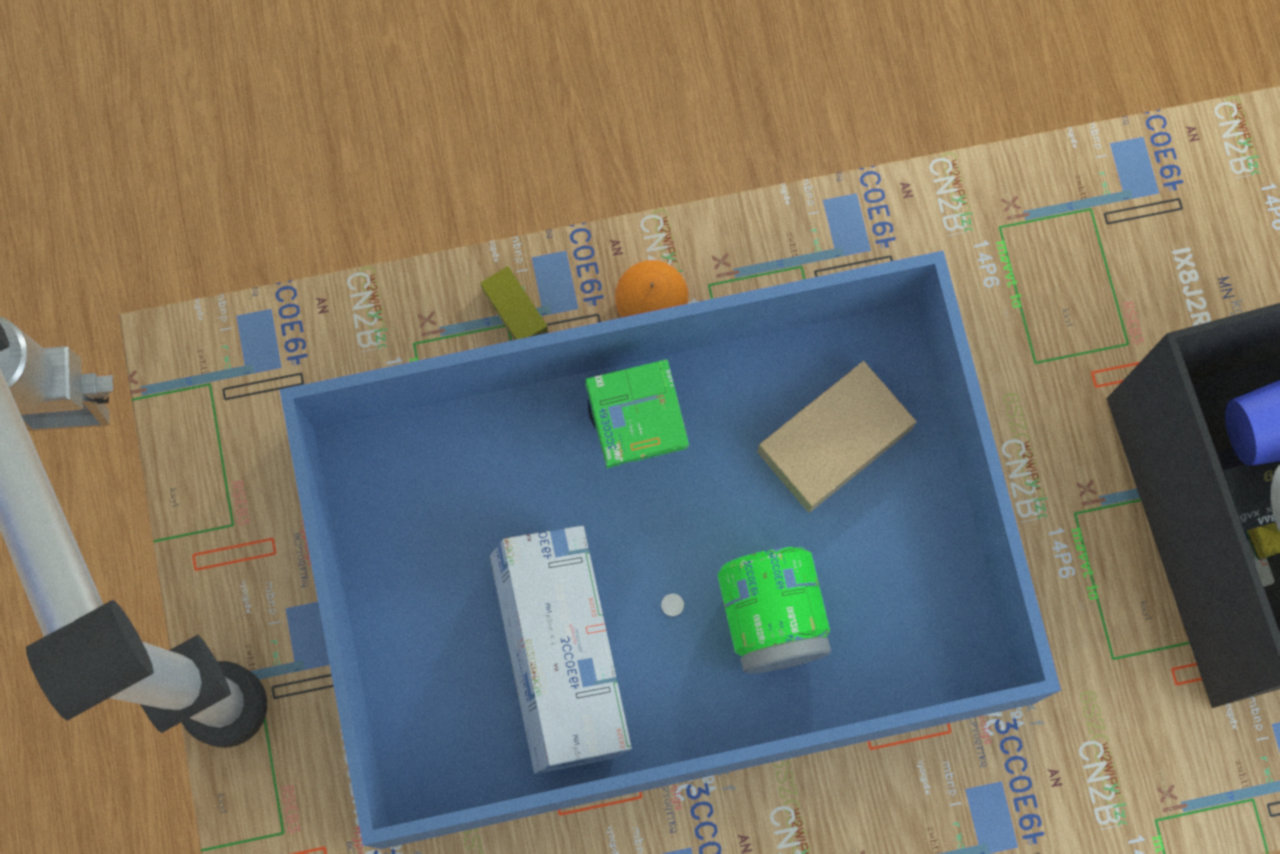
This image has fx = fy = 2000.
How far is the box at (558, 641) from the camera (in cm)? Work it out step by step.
Actual span: about 20.6 cm
Edge pixels: (536, 533), (583, 764)
Span in pixels = sqrt((583 - 536)^2 + (764 - 533)^2) = 236 px
Distance from the camera = focal length * actual span / span in pixels = 2000 * 20.6 / 236 = 174.6 cm
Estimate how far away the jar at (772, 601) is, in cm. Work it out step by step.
Actual span: about 10.2 cm
Edge pixels: (761, 552), (788, 667)
Span in pixels = sqrt((788 - 761)^2 + (667 - 552)^2) = 118 px
Distance from the camera = focal length * actual span / span in pixels = 2000 * 10.2 / 118 = 172.9 cm
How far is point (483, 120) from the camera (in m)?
2.779
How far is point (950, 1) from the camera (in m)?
2.821
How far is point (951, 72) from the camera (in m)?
2.796
